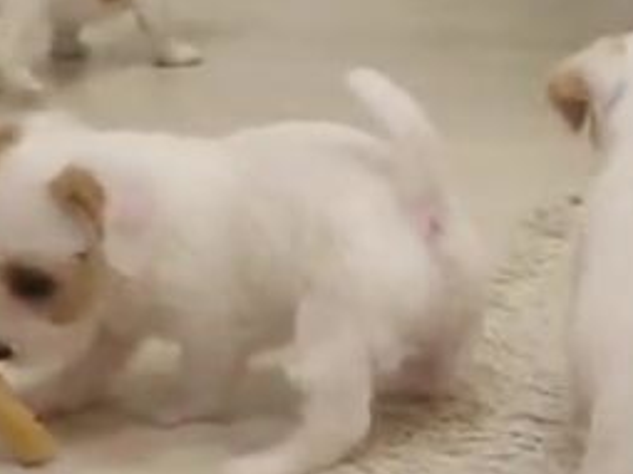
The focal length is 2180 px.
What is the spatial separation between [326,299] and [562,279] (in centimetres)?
36

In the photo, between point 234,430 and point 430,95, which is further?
point 430,95

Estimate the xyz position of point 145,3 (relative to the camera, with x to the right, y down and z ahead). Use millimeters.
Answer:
(-167, -229, 2152)

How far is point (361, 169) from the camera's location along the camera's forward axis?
1271 mm

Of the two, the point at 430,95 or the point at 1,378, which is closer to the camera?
the point at 1,378

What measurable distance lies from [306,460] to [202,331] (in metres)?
0.10

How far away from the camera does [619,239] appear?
1044 mm

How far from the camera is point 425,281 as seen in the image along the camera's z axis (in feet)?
4.08

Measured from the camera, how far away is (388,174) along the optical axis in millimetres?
1272

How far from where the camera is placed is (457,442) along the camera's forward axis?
1.28 m

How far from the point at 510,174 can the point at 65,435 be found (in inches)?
21.8

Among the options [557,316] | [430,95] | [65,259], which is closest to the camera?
[65,259]

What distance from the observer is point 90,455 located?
4.32 feet

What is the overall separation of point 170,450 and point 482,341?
0.23m

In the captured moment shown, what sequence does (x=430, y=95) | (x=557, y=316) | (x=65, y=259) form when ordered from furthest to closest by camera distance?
(x=430, y=95)
(x=557, y=316)
(x=65, y=259)

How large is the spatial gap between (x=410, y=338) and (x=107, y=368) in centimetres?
21

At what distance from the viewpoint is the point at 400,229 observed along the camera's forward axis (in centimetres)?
125

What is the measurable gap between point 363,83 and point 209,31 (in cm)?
110

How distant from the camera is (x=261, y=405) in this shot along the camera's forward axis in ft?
4.49

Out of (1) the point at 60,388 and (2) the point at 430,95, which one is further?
(2) the point at 430,95

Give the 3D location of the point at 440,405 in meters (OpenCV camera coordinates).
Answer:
(0.08, 0.10, 1.33)

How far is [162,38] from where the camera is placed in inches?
86.1

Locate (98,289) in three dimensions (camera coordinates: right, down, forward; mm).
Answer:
(-124, 30, 1256)
